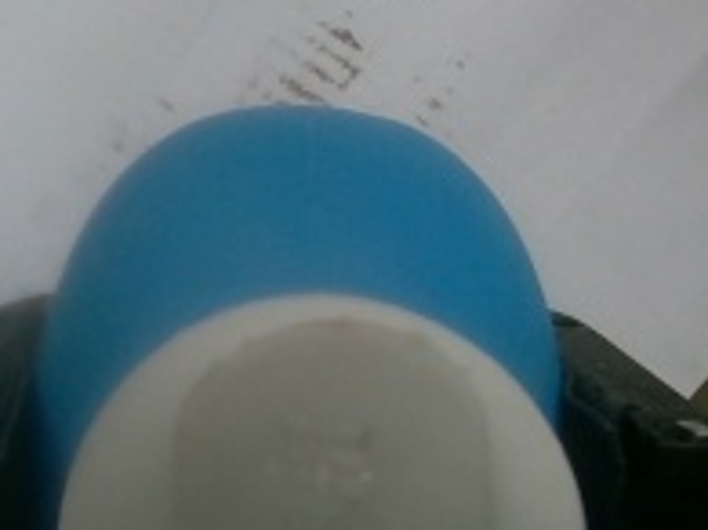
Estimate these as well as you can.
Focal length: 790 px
Question: So how far away from us is the spot at [390, 368] in this picture? Use cm.
Answer: That's 6 cm.

Question: how far is the spot at [63, 372] from the spot at [390, 368] in real life
Use cm.
Answer: Estimated: 4 cm.

Question: Checking: how far is the spot at [361, 63] from my camera right now? Use cm.
Answer: Close to 40 cm.

